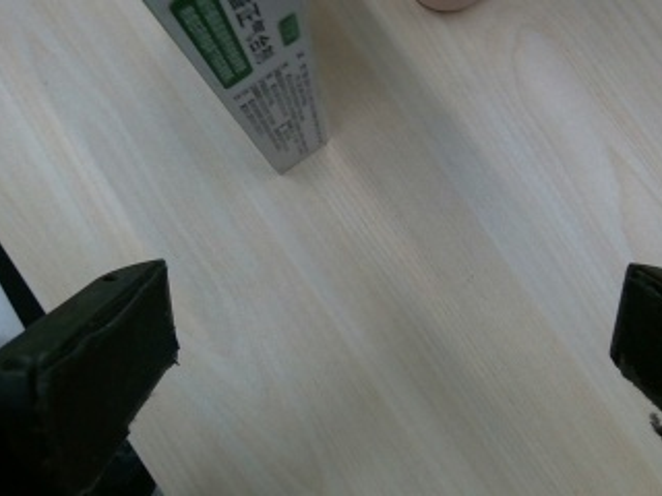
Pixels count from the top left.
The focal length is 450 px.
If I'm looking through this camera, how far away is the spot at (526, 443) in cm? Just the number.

20.0

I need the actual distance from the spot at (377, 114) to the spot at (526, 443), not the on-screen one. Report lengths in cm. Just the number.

16.5

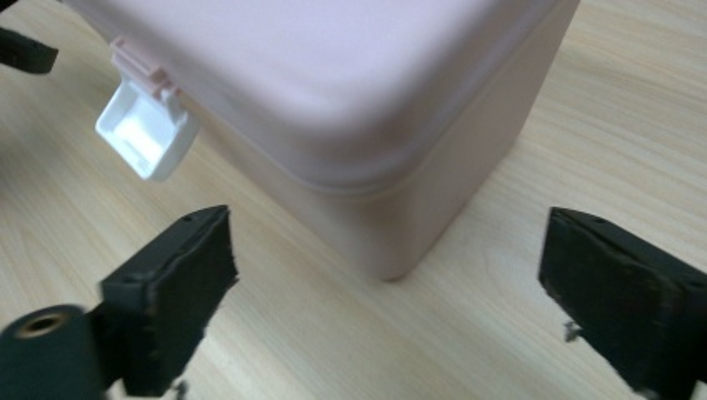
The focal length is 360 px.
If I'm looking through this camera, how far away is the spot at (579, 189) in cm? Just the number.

21.8

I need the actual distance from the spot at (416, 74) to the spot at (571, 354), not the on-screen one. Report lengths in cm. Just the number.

17.2

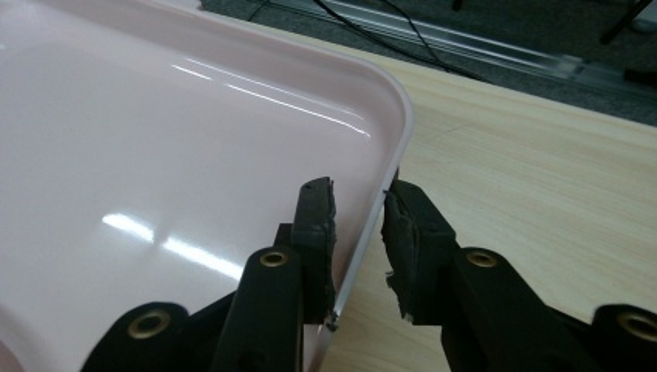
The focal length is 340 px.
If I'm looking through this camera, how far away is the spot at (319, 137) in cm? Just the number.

19.8

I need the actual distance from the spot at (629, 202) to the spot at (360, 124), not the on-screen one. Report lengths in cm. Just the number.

15.8

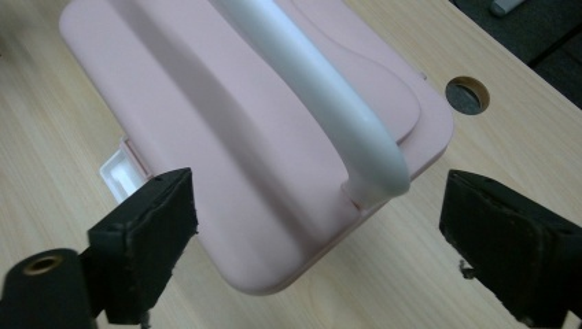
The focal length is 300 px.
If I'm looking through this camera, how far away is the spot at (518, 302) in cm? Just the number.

6.7

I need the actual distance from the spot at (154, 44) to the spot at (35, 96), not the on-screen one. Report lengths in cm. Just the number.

26.3

